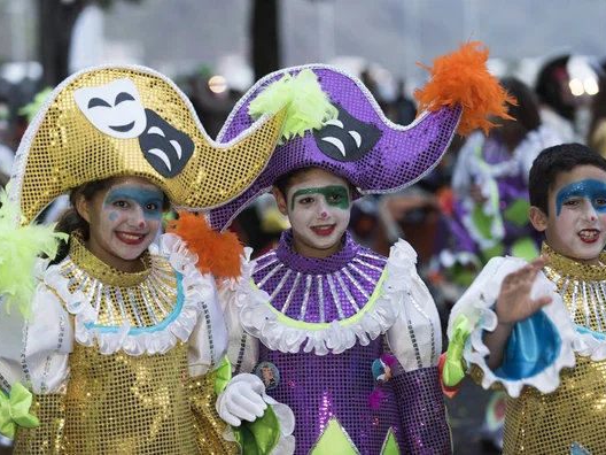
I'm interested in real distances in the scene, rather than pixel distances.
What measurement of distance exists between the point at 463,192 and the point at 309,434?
5.48 meters

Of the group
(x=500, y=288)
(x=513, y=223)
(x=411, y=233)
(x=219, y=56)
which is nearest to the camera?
(x=500, y=288)

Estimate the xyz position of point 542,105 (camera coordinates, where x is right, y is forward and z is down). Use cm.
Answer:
(174, 896, -89)

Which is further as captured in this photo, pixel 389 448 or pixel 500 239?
pixel 500 239

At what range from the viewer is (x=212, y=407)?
422cm

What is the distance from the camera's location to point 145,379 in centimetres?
401

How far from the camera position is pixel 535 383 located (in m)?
3.81

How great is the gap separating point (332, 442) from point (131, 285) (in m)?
0.88

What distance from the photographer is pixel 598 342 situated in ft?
13.5

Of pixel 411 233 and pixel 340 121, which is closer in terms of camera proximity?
pixel 340 121

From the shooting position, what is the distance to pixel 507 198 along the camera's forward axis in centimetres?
789

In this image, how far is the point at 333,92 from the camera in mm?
4469

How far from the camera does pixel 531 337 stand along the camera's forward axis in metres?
3.87

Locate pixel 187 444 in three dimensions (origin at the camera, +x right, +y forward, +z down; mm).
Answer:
(-384, 4113, 721)

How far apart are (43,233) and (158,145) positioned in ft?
1.58

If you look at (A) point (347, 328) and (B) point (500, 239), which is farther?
(B) point (500, 239)

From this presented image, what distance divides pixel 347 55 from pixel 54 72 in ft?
79.8

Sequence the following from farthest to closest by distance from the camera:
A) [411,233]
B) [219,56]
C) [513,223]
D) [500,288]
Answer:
[219,56], [411,233], [513,223], [500,288]

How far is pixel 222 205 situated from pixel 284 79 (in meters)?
0.50

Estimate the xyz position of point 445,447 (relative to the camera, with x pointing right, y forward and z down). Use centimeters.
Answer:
(50, 434, 77)

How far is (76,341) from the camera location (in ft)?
13.0

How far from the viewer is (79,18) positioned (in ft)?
45.1

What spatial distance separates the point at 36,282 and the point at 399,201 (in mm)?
10046
